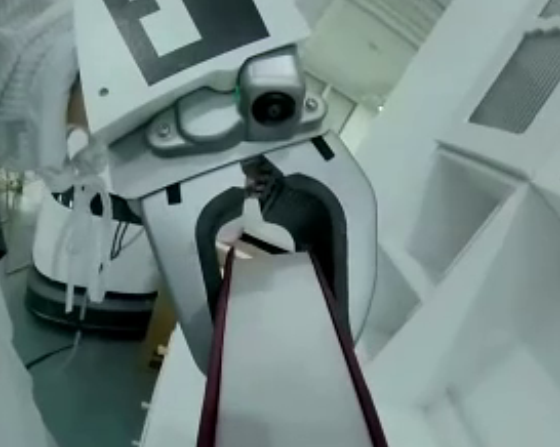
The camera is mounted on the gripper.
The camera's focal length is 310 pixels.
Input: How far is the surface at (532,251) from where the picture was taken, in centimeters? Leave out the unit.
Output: 44.0
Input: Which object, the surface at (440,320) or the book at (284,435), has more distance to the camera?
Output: surface at (440,320)
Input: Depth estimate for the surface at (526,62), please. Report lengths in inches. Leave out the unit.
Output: 19.7
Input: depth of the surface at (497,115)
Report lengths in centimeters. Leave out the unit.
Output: 51.5
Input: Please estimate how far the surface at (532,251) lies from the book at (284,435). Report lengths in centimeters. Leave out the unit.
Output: 55.9
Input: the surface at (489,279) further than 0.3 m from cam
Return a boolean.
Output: True
